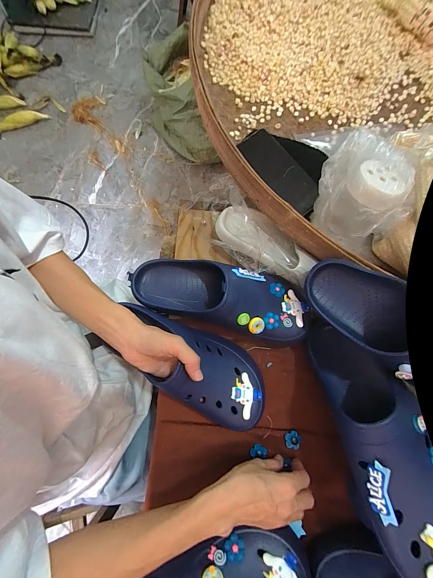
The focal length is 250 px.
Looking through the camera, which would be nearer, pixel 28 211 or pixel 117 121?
pixel 28 211

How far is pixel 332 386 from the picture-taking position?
36.5cm

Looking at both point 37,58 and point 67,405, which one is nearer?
point 67,405

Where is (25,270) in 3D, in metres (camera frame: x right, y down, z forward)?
(-0.222, -0.022, 0.286)

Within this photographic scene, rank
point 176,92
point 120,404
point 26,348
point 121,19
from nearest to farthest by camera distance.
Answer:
point 26,348 → point 120,404 → point 176,92 → point 121,19

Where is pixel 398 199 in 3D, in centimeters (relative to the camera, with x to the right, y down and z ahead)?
(22.8, -11.2, 30.8)

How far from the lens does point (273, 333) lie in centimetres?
37.5

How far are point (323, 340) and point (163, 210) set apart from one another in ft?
3.514

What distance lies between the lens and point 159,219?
1.218 m

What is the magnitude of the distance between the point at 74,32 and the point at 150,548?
272.0cm

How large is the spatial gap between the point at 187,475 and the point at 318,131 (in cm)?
67.0

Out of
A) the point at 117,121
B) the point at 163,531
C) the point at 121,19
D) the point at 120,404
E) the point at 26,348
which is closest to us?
the point at 26,348

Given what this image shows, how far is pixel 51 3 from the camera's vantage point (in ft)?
5.585

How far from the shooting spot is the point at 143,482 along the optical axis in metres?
0.461

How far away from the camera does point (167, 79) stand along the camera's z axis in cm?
119.5

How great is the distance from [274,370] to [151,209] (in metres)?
1.072

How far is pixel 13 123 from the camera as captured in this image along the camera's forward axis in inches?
55.65

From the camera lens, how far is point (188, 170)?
132.9cm

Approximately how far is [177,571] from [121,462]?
199mm

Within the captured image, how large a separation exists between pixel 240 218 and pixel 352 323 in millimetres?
243

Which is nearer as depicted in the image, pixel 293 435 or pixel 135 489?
pixel 293 435

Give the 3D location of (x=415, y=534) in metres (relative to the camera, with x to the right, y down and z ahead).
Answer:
(0.202, 0.248, 0.250)

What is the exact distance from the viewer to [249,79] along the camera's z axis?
1.743ft
